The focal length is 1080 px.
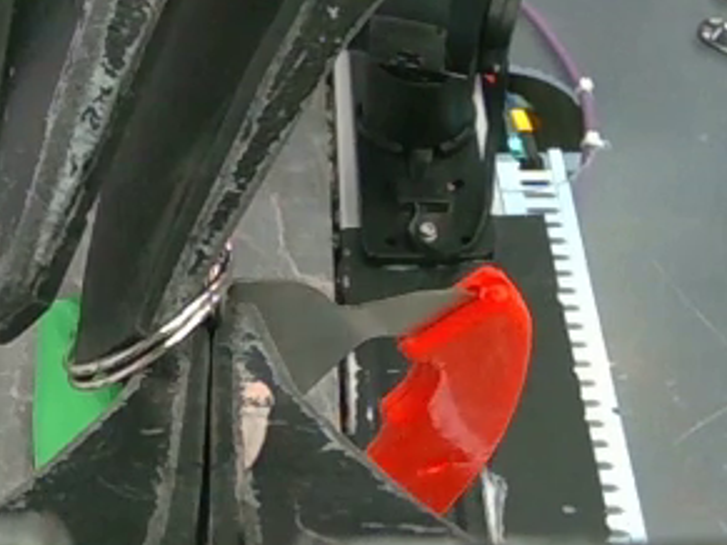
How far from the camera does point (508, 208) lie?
0.61 m

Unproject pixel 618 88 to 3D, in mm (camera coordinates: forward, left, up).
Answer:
(674, -152, 113)

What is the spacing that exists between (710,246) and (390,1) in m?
0.22

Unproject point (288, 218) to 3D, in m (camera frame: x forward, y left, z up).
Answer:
(0.603, 0.043, 0.031)

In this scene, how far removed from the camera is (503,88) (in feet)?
2.19

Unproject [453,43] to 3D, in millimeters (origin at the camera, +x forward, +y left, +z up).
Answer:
(532, -43, 113)

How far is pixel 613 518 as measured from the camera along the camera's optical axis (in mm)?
508

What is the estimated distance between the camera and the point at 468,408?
19.8 cm

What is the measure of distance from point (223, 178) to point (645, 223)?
0.52 m

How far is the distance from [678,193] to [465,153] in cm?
11.9

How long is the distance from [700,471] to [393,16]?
25.6 cm

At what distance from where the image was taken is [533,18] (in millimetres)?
701

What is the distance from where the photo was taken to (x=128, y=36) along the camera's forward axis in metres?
0.10

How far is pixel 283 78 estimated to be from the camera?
113mm

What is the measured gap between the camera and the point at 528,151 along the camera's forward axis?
0.64 m

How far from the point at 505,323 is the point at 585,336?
1.278 feet

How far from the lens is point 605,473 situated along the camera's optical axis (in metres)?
0.52
